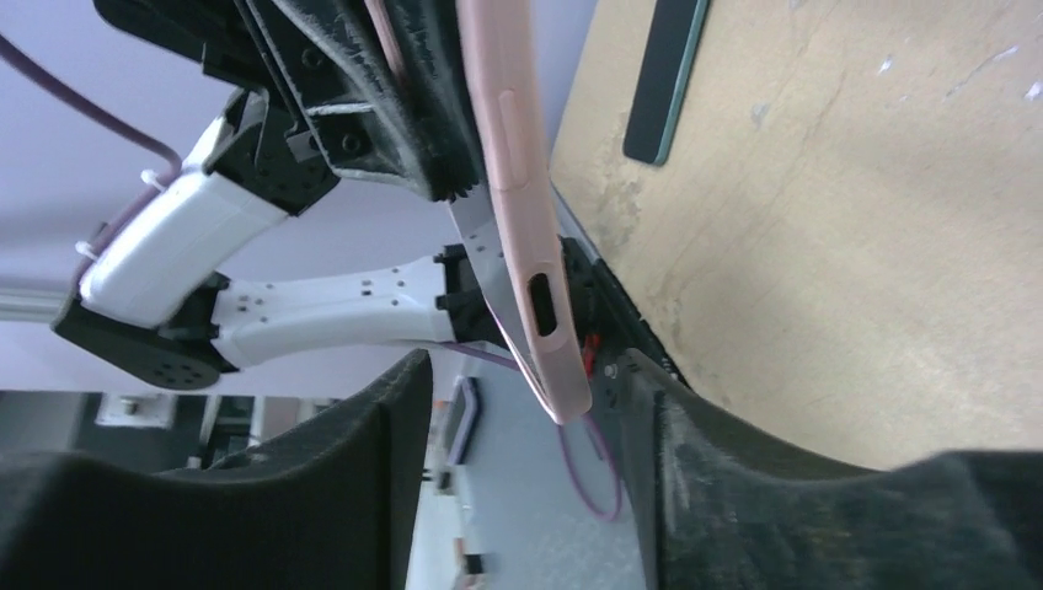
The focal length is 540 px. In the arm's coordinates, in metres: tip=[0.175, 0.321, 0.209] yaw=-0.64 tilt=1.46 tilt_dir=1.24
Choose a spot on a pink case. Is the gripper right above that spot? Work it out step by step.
Pink case: pixel (501, 79)
Where the gripper would land: (986, 397)
Error right in the picture ≈ 0.070 m (measured in the arm's xy plane; from this camera angle, the point appears left of the landing spot)
Error up in the picture ≈ 0.028 m
Picture right, in the arm's axes = (cos(yaw), sin(yaw)) = (cos(-0.64), sin(-0.64)) = (0.802, -0.597)
Picture up, in the arm's axes = (-sin(yaw), cos(yaw)) = (0.597, 0.802)
Move = error right × picture right + error up × picture up = 0.070 × (0.802, -0.597) + 0.028 × (0.597, 0.802) = (0.073, -0.019) m
New position = tip + move = (0.175, 0.321) + (0.073, -0.019) = (0.248, 0.302) m
Distance to move = √(0.073² + (-0.019)²) = 0.075 m
Lined up (within 0.02 m)? 0.075 ≥ 0.02, so no
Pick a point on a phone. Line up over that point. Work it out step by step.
Phone: pixel (657, 73)
Where the gripper would land: (986, 397)
Error right in the picture ≈ -0.161 m
Error up in the picture ≈ 0.299 m
Picture right, in the arm's axes = (cos(yaw), sin(yaw)) = (cos(-0.64), sin(-0.64)) = (0.802, -0.597)
Picture up, in the arm's axes = (-sin(yaw), cos(yaw)) = (0.597, 0.802)
Move = error right × picture right + error up × picture up = -0.161 × (0.802, -0.597) + 0.299 × (0.597, 0.802) = (0.049, 0.336) m
New position = tip + move = (0.175, 0.321) + (0.049, 0.336) = (0.224, 0.657) m
Distance to move = √(0.049² + 0.336²) = 0.340 m
Lined up to begin with (within 0.02 m)? 0.340 ≥ 0.02, so no
